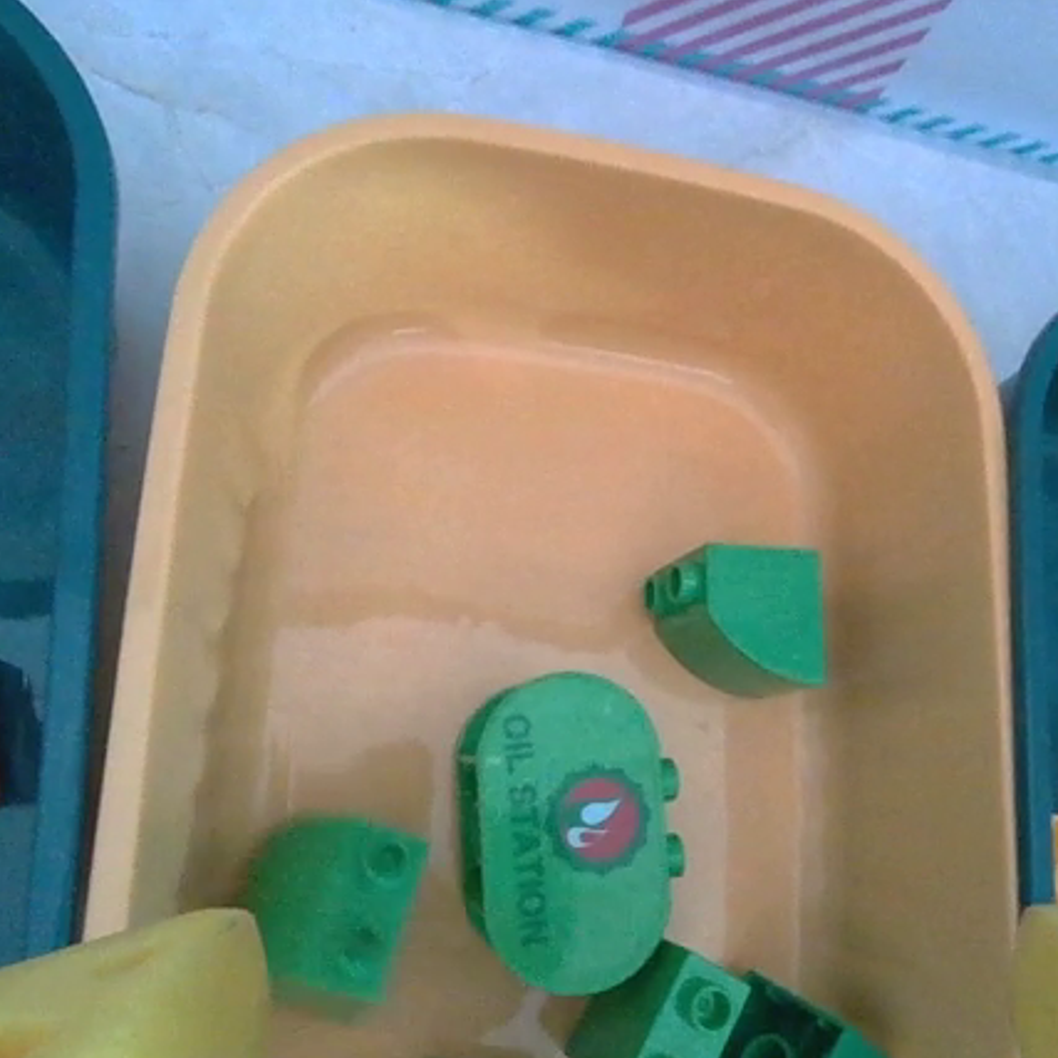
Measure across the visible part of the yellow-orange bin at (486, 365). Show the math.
True size ≈ 16.1 cm
Opposite edges: (122, 650), (1007, 650)
Size in the image = 1007 − 122 = 885 px
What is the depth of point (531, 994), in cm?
21.6
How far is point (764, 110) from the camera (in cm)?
28.8
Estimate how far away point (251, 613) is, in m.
0.21
